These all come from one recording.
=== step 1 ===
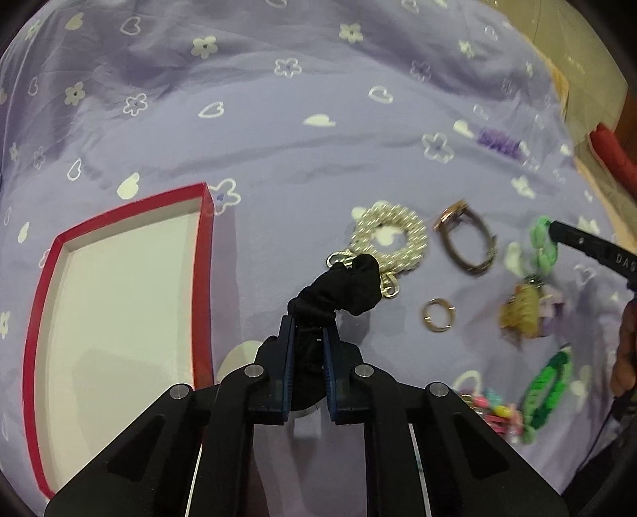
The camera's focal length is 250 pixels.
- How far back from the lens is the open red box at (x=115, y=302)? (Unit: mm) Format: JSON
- {"estimate_mm": 157}
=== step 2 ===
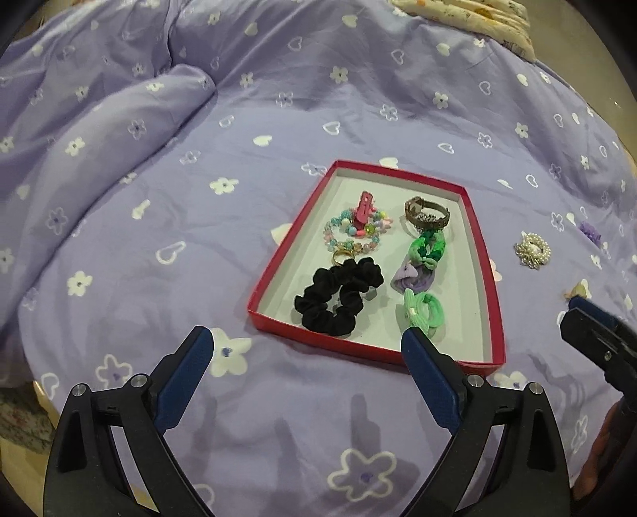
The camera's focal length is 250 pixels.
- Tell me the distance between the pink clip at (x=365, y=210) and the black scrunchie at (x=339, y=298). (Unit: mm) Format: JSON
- {"estimate_mm": 127}
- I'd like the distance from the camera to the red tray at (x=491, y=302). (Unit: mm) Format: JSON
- {"estimate_mm": 182}
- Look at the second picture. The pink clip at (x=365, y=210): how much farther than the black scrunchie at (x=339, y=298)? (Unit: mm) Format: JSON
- {"estimate_mm": 77}
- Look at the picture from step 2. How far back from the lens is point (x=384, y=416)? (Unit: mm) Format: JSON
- {"estimate_mm": 139}
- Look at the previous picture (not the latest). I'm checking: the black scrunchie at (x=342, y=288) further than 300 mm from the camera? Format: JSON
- {"estimate": false}
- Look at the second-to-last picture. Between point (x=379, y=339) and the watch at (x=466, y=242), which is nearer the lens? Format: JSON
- {"estimate": "point (x=379, y=339)"}
